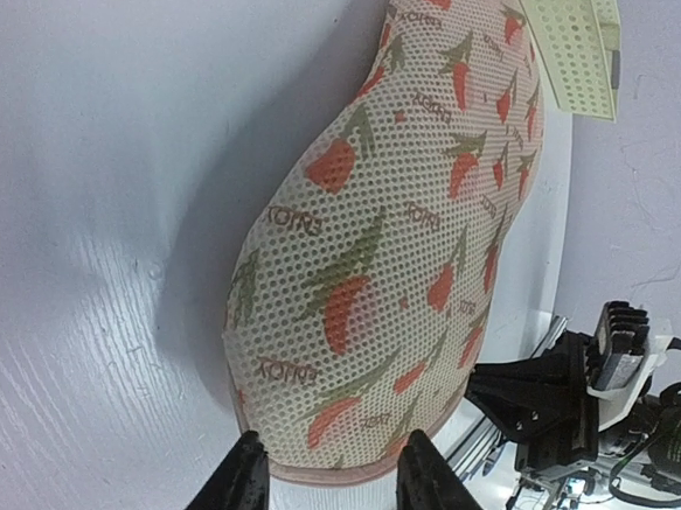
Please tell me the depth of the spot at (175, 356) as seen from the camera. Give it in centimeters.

Around 15.4 centimeters.

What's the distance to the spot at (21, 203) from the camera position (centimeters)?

Looks like 10.0 centimeters.

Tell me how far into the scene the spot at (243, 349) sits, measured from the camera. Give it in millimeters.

Looks like 129 millimeters.

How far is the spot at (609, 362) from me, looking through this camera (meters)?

0.176 meters from the camera.

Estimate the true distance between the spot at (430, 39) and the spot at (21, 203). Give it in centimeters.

Close to 17.9 centimeters.

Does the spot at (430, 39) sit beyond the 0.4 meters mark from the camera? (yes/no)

no

